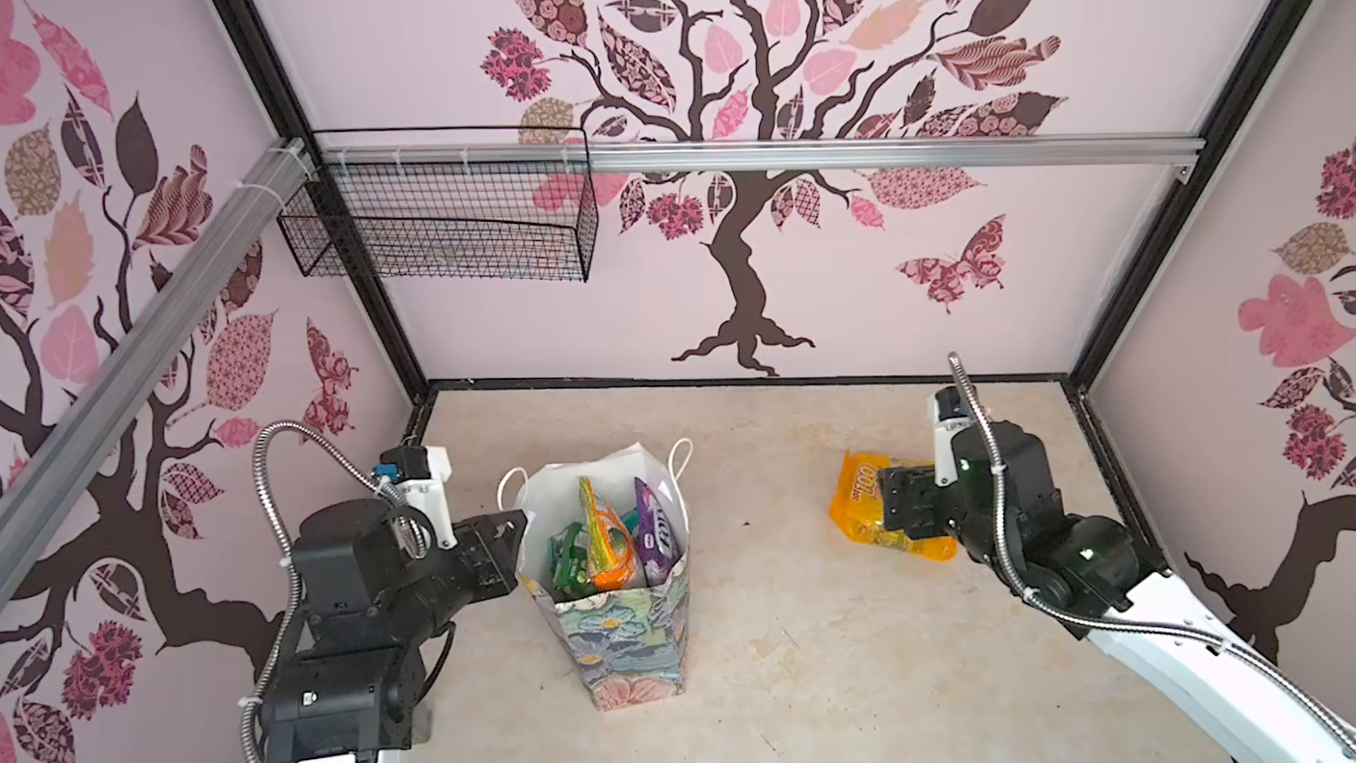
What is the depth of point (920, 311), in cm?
118.4
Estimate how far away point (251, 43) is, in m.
0.798
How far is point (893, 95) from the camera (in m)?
0.904
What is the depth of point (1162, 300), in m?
1.095
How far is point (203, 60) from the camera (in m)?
0.775
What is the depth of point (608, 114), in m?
0.916
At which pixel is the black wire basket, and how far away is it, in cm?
(394, 199), 95.6 cm
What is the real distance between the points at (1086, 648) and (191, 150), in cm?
120.5
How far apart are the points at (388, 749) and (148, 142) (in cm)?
65.4
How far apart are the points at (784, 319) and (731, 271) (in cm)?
13.0
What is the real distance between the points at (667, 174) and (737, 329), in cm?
30.0
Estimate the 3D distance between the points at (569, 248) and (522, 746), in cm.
61.0
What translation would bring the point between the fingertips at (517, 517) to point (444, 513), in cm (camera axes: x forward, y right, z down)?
-10.4, -3.0, -1.4
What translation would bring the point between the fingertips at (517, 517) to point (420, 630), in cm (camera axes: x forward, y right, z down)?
-15.7, -2.8, 6.9
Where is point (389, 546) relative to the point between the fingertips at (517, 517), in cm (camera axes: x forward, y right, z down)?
-19.2, -3.4, 0.1
